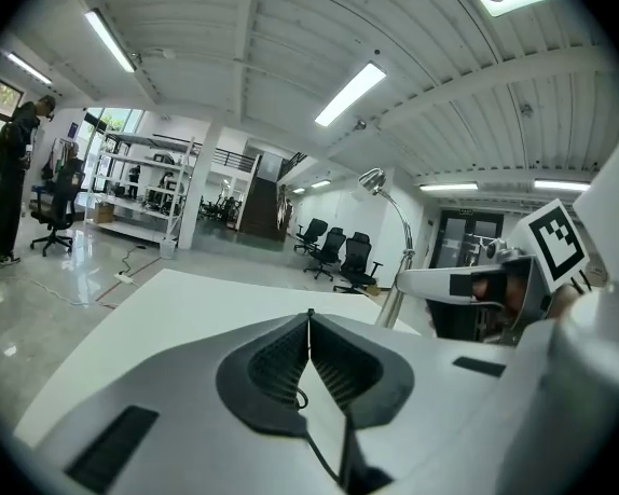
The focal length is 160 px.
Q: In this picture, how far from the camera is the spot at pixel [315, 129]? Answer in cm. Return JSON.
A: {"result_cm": 259.8}
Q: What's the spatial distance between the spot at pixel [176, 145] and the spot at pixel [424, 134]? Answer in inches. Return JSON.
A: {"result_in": 160.2}
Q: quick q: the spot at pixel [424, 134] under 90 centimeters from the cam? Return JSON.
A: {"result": false}
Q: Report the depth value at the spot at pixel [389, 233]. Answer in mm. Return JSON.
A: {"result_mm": 3364}
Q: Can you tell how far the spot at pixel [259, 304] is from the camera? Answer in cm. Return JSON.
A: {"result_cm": 43.0}
